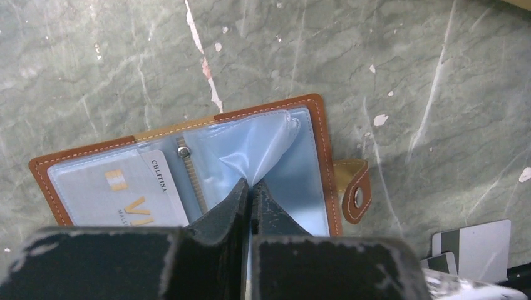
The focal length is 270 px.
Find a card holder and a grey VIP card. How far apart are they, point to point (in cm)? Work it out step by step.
Card holder: at (264, 142), depth ≈ 14.6 cm
Grey VIP card: at (116, 190), depth ≈ 15.0 cm
Offset across the image ≈ 8.6 cm
Depth offset = 15.0 − 14.6 = 0.4 cm
Straight-line distance = √(offset across the image² + depth offset²) = √(8.6² + 0.4²) = 8.6 cm
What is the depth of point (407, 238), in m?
0.178
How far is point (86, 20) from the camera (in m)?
0.128
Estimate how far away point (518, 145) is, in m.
0.163
